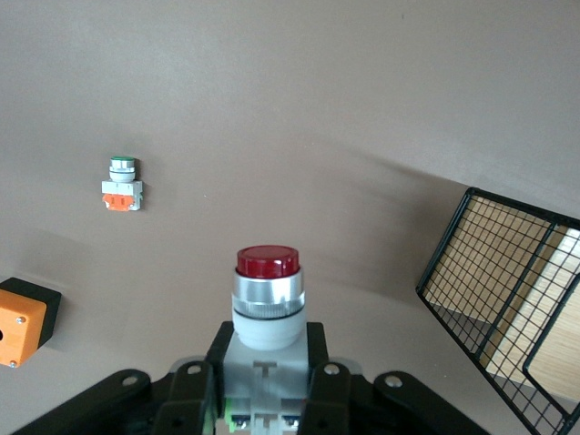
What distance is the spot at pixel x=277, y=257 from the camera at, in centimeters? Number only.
13.0
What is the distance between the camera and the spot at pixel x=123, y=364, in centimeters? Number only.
50.9
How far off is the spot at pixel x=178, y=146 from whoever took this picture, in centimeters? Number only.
43.3
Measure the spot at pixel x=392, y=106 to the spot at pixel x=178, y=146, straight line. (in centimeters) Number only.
26.3
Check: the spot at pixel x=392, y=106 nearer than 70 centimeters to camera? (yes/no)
Yes.
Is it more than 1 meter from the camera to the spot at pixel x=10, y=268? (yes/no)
No.
